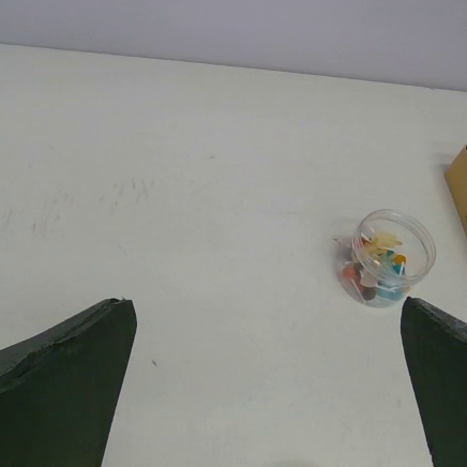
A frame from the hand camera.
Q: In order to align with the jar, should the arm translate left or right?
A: right
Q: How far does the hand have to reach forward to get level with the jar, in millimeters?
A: 207
